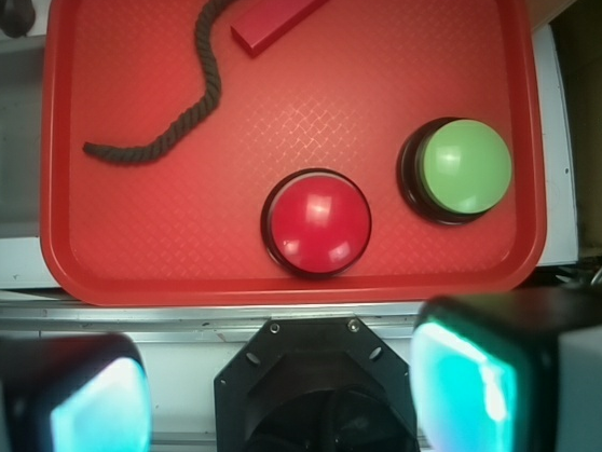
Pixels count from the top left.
Query: What depth would a depth sensor at the camera report for the surface at 41,238?
Result: ~0.266 meters
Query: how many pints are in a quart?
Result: two pints
Query: Give me the depth of the red button at pixel 315,221.
Result: ~0.264 meters
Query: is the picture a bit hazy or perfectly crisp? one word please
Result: hazy
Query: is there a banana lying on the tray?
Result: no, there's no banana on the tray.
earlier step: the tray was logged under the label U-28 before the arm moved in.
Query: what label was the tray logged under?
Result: the tray was logged under U-28.
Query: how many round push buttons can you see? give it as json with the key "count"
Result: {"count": 2}
